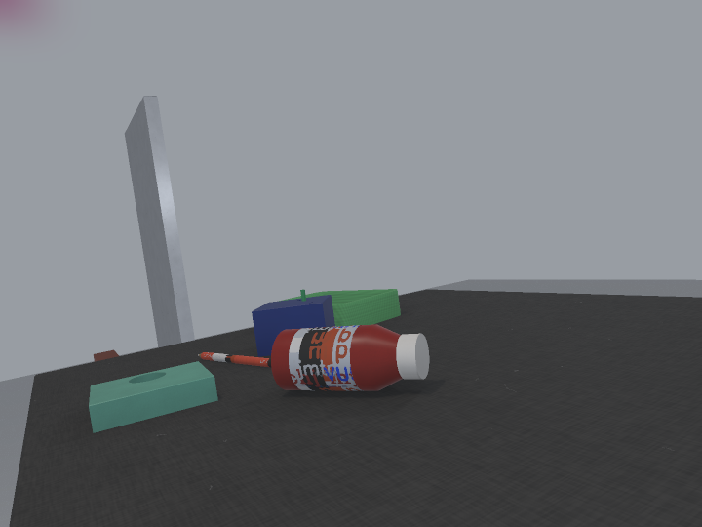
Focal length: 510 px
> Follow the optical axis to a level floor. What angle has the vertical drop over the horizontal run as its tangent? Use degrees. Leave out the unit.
3
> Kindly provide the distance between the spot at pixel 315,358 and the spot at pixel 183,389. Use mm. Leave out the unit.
104
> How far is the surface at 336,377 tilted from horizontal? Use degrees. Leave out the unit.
70
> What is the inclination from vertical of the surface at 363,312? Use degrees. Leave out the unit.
0
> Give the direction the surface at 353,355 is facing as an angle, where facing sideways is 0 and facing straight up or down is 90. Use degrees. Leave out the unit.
18
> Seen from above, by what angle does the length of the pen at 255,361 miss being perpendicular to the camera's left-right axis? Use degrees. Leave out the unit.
47
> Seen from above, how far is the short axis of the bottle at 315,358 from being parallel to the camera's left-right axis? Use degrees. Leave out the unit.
65
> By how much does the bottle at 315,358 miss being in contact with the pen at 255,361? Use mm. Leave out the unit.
58
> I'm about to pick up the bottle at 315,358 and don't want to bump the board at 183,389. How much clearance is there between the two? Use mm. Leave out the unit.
49
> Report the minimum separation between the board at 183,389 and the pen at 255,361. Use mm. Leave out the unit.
51
